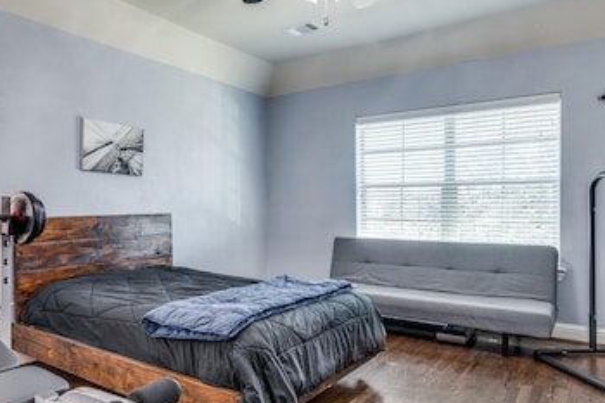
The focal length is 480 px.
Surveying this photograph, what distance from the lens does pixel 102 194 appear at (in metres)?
4.05

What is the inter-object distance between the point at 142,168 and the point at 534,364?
3597mm

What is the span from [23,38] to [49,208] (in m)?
1.30

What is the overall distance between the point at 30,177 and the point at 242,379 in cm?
242

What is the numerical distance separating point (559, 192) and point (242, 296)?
3.22 meters

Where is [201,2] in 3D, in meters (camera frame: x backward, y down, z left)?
(-4.00, -1.66, 0.87)

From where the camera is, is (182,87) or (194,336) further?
(182,87)

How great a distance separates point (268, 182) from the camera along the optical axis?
20.2ft

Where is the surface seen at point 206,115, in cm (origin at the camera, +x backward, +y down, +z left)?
(-520, -94, 108)

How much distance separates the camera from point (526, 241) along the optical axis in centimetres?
481

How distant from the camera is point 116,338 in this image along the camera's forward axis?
2.66 meters

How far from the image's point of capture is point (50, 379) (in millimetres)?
1504

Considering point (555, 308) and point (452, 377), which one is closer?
point (452, 377)

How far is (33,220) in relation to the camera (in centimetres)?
225

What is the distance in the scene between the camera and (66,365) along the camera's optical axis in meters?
2.85

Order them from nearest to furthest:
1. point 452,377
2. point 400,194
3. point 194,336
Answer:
1. point 194,336
2. point 452,377
3. point 400,194

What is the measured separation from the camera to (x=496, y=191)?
195 inches

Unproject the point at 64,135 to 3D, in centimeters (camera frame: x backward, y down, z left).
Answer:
(-372, -54, 195)

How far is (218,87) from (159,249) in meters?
1.98

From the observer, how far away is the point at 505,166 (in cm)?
490

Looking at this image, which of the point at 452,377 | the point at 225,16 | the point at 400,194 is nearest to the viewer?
the point at 452,377

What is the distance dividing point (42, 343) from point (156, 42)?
2.85 metres

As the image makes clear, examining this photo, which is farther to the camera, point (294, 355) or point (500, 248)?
point (500, 248)
